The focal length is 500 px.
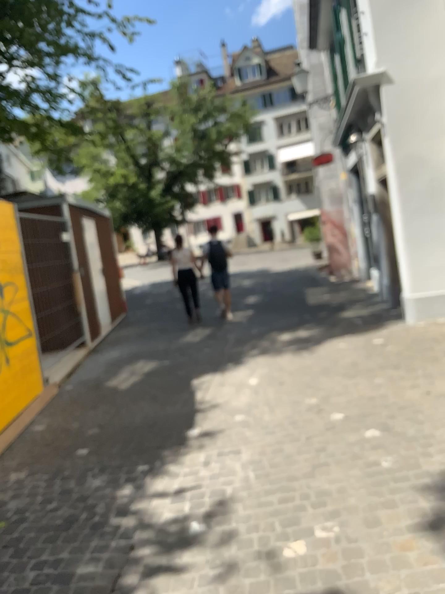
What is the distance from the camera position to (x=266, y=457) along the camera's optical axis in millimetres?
3240

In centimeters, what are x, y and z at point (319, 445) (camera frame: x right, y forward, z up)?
(62, 321, -96)

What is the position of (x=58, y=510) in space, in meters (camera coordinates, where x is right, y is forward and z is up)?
(-1.00, 3.03, -1.30)

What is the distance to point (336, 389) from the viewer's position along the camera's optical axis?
4.19 metres

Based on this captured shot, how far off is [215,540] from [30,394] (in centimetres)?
314

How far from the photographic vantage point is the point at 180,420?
430cm

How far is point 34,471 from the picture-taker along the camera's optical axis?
3621 millimetres

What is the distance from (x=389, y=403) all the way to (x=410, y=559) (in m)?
1.70

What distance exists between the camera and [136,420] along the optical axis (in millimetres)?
4457

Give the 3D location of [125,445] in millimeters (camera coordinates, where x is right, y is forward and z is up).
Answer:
(-765, 3898, -1169)

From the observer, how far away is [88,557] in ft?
8.34

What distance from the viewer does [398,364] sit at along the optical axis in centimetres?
449

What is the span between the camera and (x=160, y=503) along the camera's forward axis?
2924 mm

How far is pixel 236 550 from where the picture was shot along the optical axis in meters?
2.34

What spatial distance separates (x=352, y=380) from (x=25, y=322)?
10.5ft

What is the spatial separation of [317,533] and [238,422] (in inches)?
67.2
